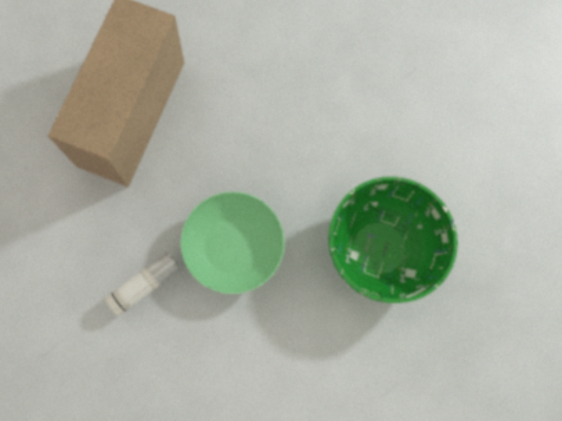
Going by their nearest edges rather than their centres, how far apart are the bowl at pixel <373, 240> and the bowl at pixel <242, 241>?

3.9 centimetres

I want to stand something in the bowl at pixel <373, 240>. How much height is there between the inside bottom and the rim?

5.1 centimetres

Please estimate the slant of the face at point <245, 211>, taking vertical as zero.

49°

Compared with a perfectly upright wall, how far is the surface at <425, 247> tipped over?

41°

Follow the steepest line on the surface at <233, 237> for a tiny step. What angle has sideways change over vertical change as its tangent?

90°

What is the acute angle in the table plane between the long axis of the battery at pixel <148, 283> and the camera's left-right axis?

38°

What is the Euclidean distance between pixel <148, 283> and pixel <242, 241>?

9.5 centimetres

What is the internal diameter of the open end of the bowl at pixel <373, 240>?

10.4 centimetres

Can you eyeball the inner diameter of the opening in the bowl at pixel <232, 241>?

9.1 centimetres

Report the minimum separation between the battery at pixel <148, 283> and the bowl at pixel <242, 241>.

1.0 centimetres

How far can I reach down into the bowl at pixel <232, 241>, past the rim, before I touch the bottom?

2.2 centimetres

